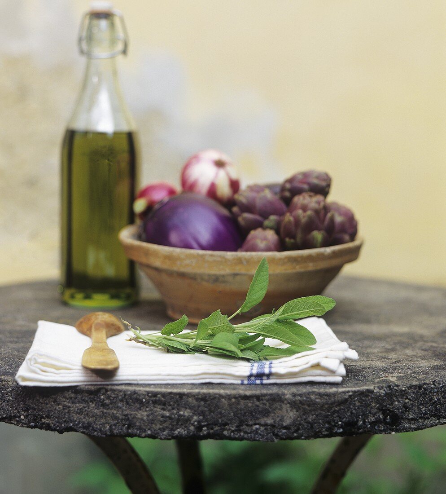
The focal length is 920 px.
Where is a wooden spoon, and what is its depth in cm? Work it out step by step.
Pixel: (99, 340)
Edges: (98, 312), (101, 370)
Apparent size = √((101 - 98)² + (370 - 312)²) = 58 px
Actual size ≈ 5.4 cm
Distance = focal length × actual size / apparent size = 920 × 5.4 / 58 = 85.7 cm
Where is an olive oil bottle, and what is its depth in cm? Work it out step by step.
Pixel: (98, 172)
Edges: (95, 306), (102, 2)
Apparent size = √((102 - 95)² + (306 - 2)²) = 304 px
Actual size ≈ 36.7 cm
Distance = focal length × actual size / apparent size = 920 × 36.7 / 304 = 111.1 cm
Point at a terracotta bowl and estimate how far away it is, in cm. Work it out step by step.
Pixel: (232, 274)
Edges: (129, 258), (356, 258)
Apparent size = 356 - 129 = 227 px
Actual size ≈ 23.6 cm
Distance = focal length × actual size / apparent size = 920 × 23.6 / 227 = 95.6 cm
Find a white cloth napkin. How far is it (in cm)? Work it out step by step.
Pixel: (175, 366)
Edges: (25, 361), (353, 359)
Apparent size = √((353 - 25)² + (361 - 359)²) = 328 px
Actual size ≈ 27.7 cm
Distance = focal length × actual size / apparent size = 920 × 27.7 / 328 = 77.7 cm
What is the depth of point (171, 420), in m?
0.762
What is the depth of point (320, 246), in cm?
97.7
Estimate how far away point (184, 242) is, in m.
0.971
